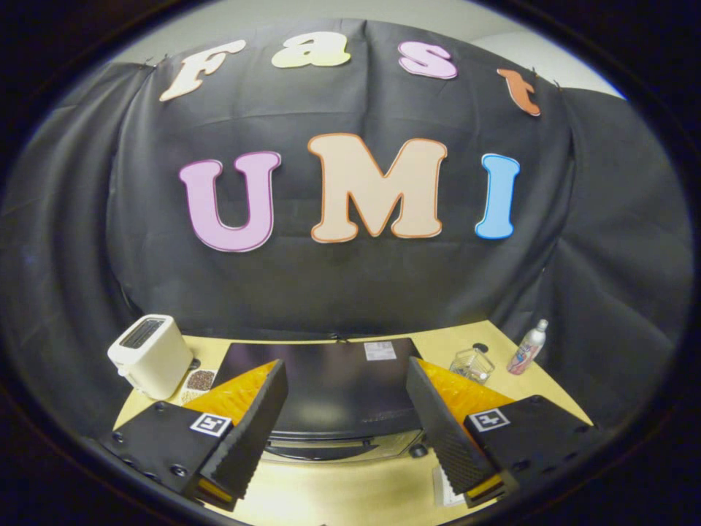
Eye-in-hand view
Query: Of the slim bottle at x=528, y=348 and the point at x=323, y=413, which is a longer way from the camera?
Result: The slim bottle at x=528, y=348
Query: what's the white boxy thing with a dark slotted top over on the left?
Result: it looks like a toaster.
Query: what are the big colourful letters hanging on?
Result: the black curtain
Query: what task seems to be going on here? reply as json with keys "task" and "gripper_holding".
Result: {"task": "unclear, the open gripper is facing a black appliance on a table", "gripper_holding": null}
